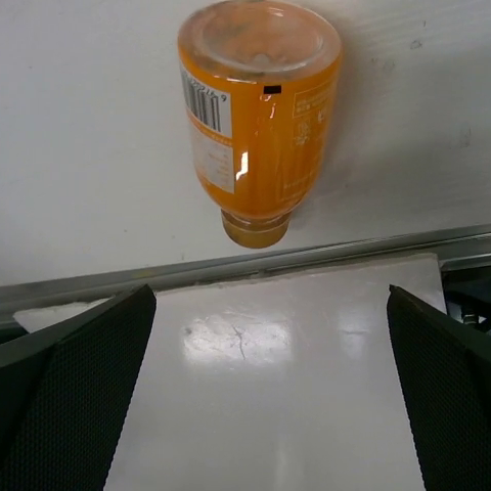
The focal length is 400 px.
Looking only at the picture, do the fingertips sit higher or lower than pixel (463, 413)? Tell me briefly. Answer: In the picture, the fingertips appear higher than pixel (463, 413).
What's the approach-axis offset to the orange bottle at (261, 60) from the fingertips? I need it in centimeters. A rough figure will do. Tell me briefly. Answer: Still 6 cm.
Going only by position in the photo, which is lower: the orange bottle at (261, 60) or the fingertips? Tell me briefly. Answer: The fingertips are lower in the photo.
